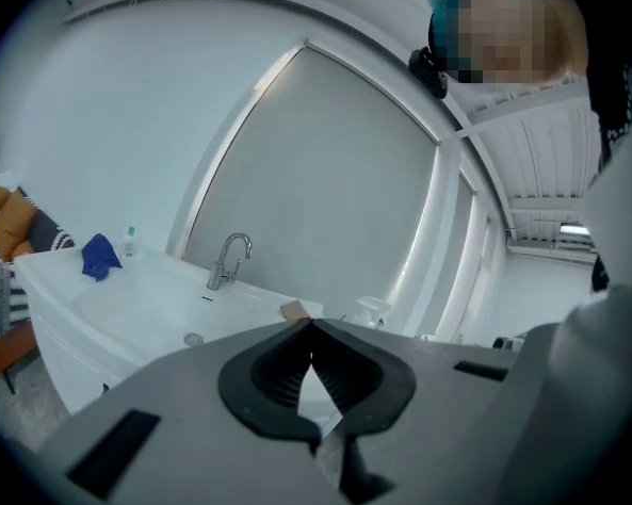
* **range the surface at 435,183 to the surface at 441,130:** 0.602 meters.
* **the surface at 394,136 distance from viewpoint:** 1.073 meters.
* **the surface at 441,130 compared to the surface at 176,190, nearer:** The surface at 176,190.
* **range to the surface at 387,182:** 1.099 meters.
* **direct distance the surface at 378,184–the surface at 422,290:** 0.901 meters.
